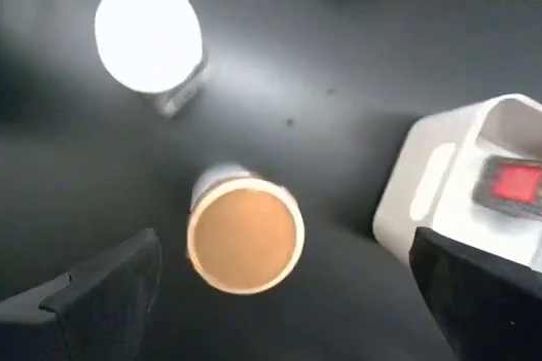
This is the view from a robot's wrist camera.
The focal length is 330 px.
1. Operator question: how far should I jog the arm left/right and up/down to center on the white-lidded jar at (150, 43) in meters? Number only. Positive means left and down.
0.058, -0.066
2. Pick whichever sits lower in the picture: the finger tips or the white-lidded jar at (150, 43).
the finger tips
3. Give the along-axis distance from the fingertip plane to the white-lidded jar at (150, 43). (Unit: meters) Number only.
0.066
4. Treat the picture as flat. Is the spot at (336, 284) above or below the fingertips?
below
